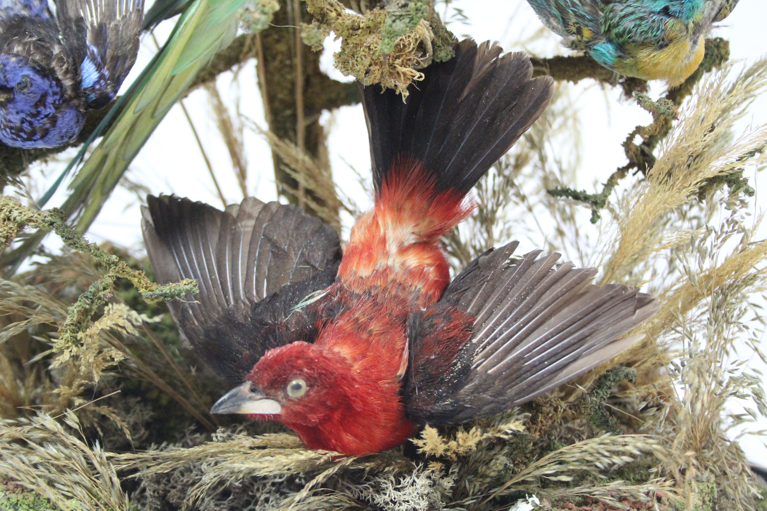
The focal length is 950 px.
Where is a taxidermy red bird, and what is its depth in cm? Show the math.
Pixel: (393, 281)
Opposite edges: (189, 339), (634, 289)
Size in pixels = sqrt((634 - 189)^2 + (339 - 289)^2) = 448 px
Physical size: about 13.3 cm
Distance from the camera = focal length * physical size / size in pixels = 950 * 13.3 / 448 = 28.2 cm
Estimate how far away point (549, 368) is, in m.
0.258
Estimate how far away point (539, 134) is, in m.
0.330
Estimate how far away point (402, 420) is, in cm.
27.1
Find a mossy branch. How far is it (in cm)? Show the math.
Pixel: (650, 131)
Opposite edges: (575, 200), (728, 51)
Size in pixels = sqrt((728 - 575)^2 + (200 - 51)^2) = 214 px
Physical size: about 7.0 cm
Distance from the camera = focal length * physical size / size in pixels = 950 * 7.0 / 214 = 31.1 cm
